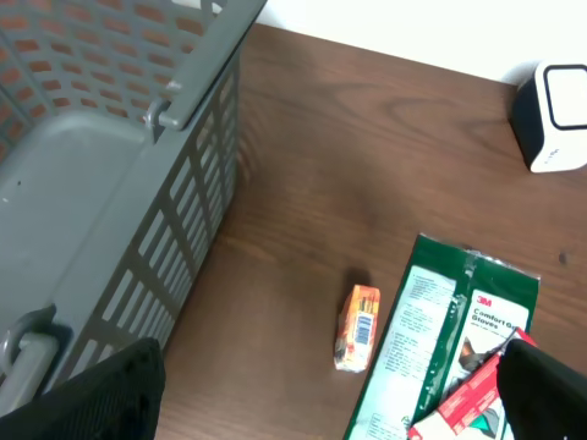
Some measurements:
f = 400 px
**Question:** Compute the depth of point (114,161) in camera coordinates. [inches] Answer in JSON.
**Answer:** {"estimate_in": 17.8}

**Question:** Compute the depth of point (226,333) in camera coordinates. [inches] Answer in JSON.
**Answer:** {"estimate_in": 16.0}

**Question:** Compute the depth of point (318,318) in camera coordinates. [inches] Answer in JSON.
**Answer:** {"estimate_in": 16.3}

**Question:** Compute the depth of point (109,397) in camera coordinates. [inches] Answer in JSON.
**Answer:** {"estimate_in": 3.1}

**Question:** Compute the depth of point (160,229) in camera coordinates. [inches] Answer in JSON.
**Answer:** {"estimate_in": 9.1}

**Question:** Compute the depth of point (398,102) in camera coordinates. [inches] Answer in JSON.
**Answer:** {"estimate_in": 21.4}

